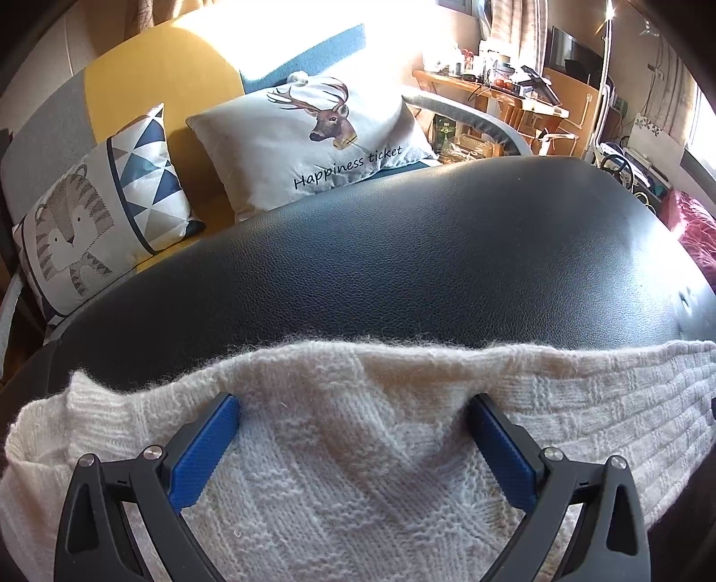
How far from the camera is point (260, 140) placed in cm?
42.6

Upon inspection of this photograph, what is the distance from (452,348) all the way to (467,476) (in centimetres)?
6.4

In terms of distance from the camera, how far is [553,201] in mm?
217

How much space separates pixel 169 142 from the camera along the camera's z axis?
419 mm

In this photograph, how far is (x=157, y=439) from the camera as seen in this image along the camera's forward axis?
96mm

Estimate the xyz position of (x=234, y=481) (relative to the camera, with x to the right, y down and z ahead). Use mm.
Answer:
(-50, 72, 92)

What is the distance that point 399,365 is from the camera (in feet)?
0.378

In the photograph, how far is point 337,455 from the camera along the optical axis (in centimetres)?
9.9

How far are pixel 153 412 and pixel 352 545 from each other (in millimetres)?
110

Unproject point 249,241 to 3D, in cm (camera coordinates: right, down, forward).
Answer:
(-7.4, -4.9, 18.3)

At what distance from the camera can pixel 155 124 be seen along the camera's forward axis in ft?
1.178

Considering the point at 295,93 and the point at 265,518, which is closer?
the point at 265,518

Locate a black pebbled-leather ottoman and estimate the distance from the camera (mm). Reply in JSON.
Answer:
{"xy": [402, 259], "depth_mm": 168}

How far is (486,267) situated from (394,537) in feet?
0.526

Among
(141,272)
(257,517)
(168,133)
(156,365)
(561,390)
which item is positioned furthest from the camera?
(168,133)

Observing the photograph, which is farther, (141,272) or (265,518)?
(141,272)

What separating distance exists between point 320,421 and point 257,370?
36 mm

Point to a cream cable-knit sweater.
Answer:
(358, 447)

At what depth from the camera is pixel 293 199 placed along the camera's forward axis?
19.30 inches
